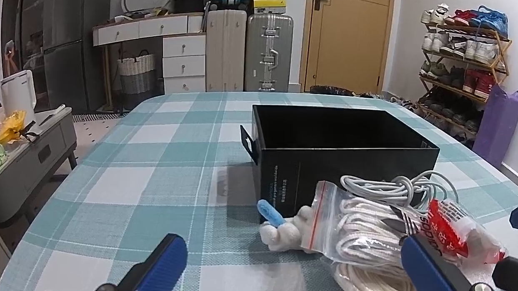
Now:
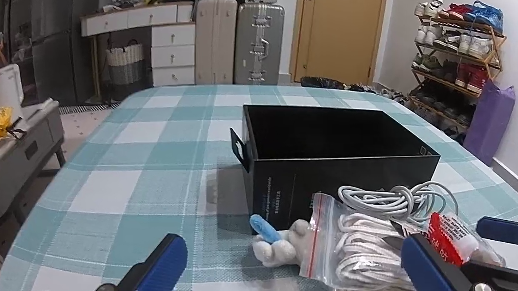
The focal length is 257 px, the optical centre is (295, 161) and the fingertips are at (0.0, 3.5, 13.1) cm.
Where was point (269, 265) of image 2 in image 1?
[275, 249]
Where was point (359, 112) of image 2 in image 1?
[362, 111]
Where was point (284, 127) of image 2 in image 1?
[290, 125]
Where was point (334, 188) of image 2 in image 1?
[336, 177]
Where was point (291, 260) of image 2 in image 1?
[295, 242]
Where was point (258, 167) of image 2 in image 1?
[265, 156]
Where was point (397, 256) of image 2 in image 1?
[396, 236]
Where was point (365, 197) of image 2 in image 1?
[366, 185]
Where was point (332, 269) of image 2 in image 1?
[333, 245]
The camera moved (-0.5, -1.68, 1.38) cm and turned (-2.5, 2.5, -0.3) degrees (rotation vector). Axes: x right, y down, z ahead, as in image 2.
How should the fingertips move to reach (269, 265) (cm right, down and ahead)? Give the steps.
In image 1: (275, 249)
Lens distortion: too large to triangulate
Depth by eye: about 17.3 cm
Right of the camera: about -1.9 cm
Down from the camera: about 7.5 cm
Offset = (right, down, depth) - fingertips = (-1.9, 7.5, 17.3) - (0.0, 3.5, 13.1) = (-1.9, 4.0, 4.2) cm
Is that point where the fingertips would close? no
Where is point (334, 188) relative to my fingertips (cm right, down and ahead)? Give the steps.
In image 1: (336, 177)
Lens distortion: small
Corrected for the turn = (336, 177) rotated by (2.5, -2.5, 0.3) degrees = (324, 166)
Disparity in y = 166 - 188 = -22 px
Pixels from centre = 166 - 161 = 5 px
Depth = (focal length * move down - pixels from centre * move ahead) / disparity = (257 * (-1.68) - 5 * 1.38) / (-22) = (-431.76 - 6.9) / (-22) = -438.66 / (-22) = 19.9 cm
Right of the camera = (x - centre x) * depth / focal length = (334 - 295) * 19.9 / 257 = 3.0 cm
Down from the camera = (y - centre y) * depth / focal length = (188 - 161) * 19.9 / 257 = 2.1 cm
Offset = (right, down, depth) - fingertips = (3.0, 2.1, 19.9) - (0.0, 3.5, 13.1) = (3.0, -1.4, 6.8) cm
Is that point where the fingertips would close? no
